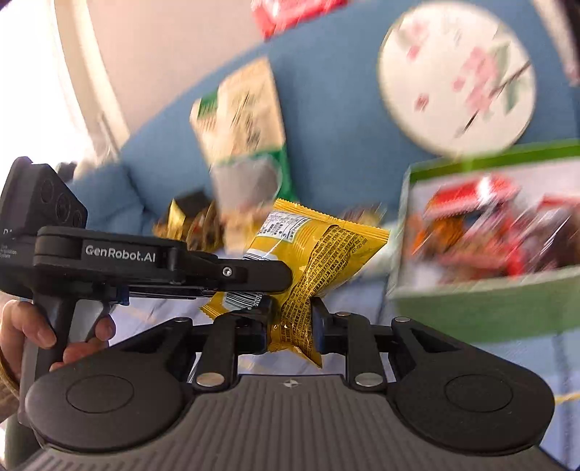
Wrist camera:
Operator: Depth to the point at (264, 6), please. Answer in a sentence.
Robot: From the viewpoint of this photo, the point at (264, 6) is 33.8 cm away.
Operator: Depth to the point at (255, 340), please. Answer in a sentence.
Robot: From the viewpoint of this photo, the point at (255, 340) is 9.2 cm away.
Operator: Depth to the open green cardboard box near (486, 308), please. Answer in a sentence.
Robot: From the viewpoint of this photo, the open green cardboard box near (486, 308) is 14.1 cm away.
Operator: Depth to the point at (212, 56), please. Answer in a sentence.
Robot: From the viewpoint of this photo, the point at (212, 56) is 47.9 cm away.
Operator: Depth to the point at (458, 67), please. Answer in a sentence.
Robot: From the viewpoint of this photo, the point at (458, 67) is 22.6 cm away.
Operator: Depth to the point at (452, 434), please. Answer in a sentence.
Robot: From the viewpoint of this photo, the point at (452, 434) is 3.4 cm away.
